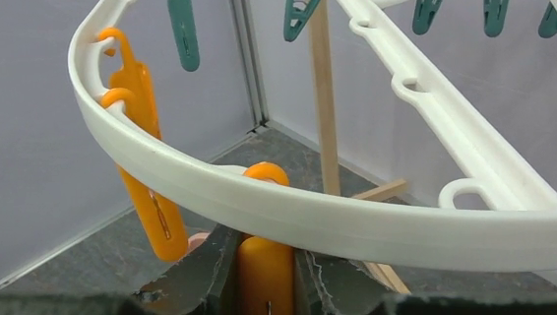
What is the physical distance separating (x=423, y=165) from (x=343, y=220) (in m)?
0.634

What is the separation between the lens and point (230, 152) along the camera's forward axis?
2.943 ft

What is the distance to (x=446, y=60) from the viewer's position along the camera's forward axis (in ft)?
1.890

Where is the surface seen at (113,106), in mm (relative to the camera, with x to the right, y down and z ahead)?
(-56, -17, 143)

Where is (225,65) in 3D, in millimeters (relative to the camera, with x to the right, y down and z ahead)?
(-111, -193, 898)

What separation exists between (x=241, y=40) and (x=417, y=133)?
415mm

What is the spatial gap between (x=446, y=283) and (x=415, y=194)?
0.608 feet

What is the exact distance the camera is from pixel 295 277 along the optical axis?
9.6 cm

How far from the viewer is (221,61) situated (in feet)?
2.915

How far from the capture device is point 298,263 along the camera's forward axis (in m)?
0.095

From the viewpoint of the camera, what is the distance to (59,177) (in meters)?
0.759

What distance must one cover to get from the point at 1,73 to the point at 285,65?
1.600ft

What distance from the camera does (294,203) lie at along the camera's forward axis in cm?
10.1

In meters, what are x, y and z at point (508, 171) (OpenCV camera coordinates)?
(0.064, 0.004, 0.119)

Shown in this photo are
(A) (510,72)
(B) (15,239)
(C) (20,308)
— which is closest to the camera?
(C) (20,308)

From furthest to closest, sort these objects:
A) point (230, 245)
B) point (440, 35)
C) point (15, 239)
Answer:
point (15, 239) > point (440, 35) > point (230, 245)

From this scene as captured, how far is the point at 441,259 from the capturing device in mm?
99

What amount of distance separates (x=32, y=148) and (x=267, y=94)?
1.557 ft

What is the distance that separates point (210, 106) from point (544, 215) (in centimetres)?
85.4

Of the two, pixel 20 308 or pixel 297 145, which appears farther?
pixel 297 145

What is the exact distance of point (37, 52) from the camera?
658 millimetres

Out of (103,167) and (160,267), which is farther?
(103,167)
